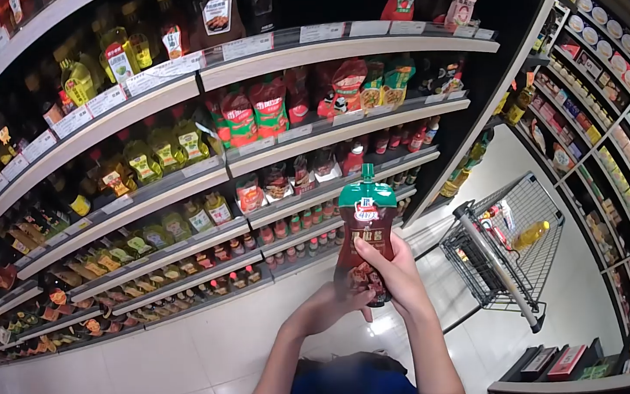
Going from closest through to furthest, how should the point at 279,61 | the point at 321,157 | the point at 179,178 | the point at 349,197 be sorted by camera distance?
the point at 349,197, the point at 279,61, the point at 179,178, the point at 321,157

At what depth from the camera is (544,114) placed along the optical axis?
7.167 feet

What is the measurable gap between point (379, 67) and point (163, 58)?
21.25 inches

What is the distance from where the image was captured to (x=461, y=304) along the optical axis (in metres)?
1.532

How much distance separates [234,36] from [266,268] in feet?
4.201

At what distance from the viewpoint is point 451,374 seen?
322mm

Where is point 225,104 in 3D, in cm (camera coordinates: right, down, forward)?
(-19.4, -20.1, 53.0)

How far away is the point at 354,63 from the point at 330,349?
1359 millimetres

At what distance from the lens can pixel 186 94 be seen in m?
0.413

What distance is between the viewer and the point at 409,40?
0.511 metres

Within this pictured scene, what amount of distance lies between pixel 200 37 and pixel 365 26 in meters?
0.331

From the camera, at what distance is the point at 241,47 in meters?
0.415

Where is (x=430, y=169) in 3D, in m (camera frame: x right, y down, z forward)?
(0.595, -0.146, 1.288)

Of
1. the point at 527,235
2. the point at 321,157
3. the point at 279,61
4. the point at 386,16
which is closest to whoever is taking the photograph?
the point at 279,61

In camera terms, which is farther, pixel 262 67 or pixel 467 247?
pixel 467 247

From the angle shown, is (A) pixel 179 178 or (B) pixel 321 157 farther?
(B) pixel 321 157

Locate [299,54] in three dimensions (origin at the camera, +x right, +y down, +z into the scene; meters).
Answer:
(-0.030, -0.263, 0.443)

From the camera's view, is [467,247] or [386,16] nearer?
[386,16]

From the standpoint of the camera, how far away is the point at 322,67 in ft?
2.074

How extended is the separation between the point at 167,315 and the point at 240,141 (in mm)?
1320

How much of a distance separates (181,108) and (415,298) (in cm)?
56.0

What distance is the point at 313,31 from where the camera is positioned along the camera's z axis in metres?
0.448

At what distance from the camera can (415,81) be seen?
0.840 meters
